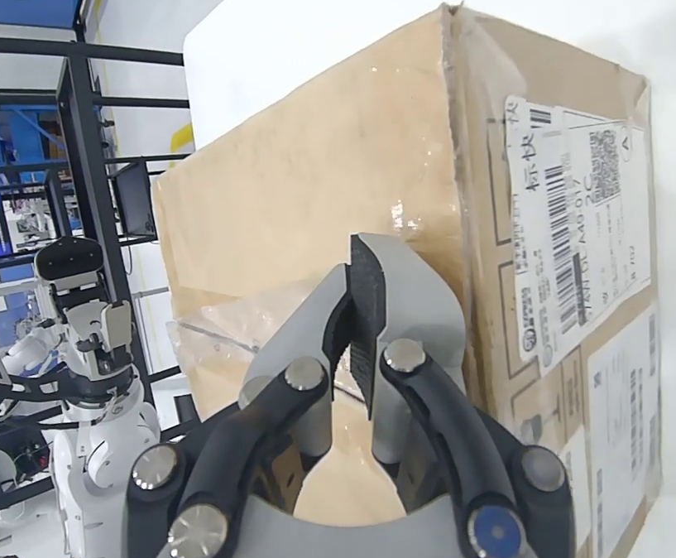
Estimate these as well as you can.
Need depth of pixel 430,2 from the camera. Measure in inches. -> 10.5 inches
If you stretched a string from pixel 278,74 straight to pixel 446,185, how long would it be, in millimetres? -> 404 millimetres
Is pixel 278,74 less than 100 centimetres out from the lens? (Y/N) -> Y
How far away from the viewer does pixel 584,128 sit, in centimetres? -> 14.2 centimetres
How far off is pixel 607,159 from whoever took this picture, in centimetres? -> 15.5 centimetres
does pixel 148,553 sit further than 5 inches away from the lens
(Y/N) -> N
